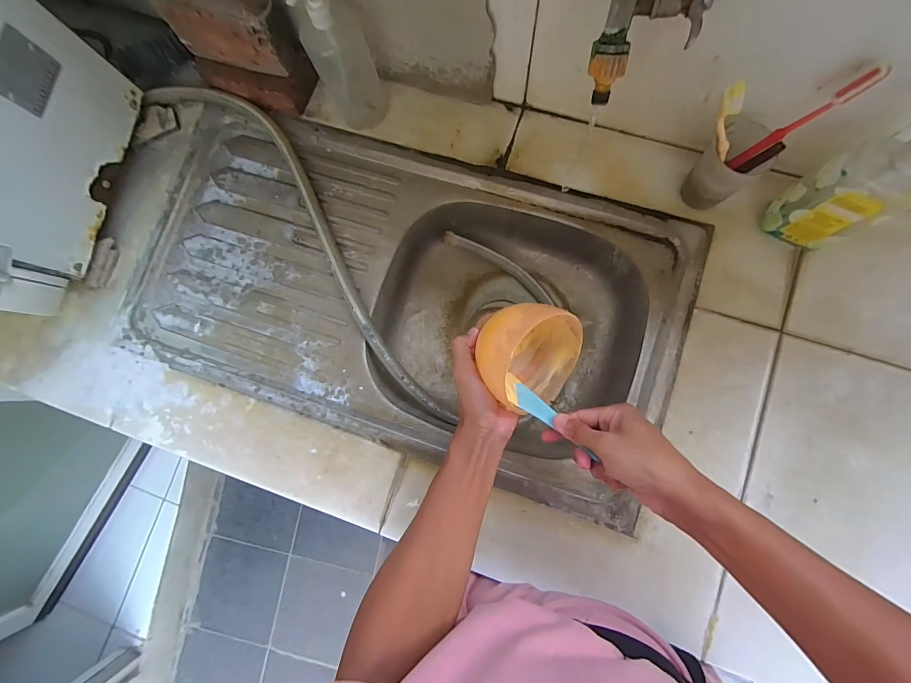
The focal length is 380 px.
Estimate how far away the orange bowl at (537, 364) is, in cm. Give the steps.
Opposite edges: (524, 303), (524, 414)
True size ≈ 11.5 cm
Apparent size = 414 - 303 = 111 px
Depth = focal length × true size / apparent size = 380 × 11.5 / 111 = 39.4 cm
